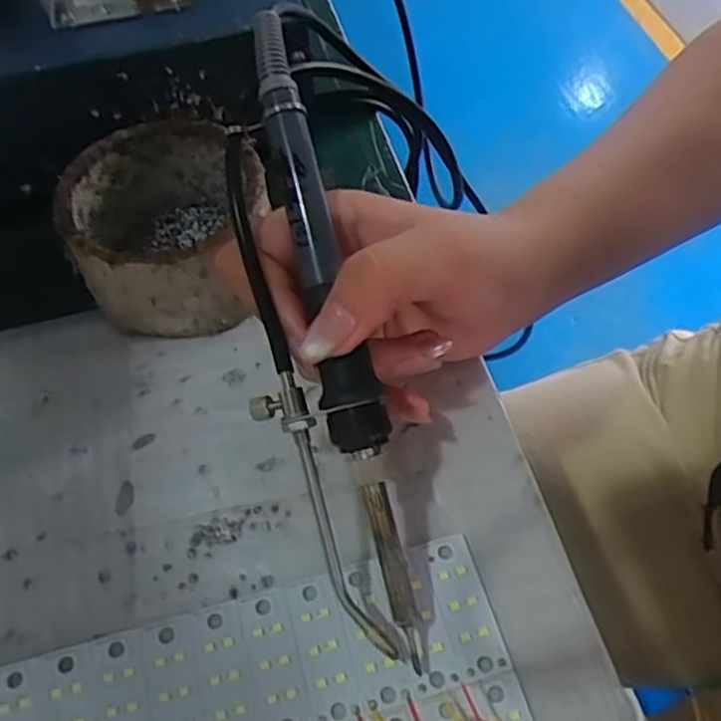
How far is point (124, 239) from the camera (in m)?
0.266
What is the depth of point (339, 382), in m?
0.210
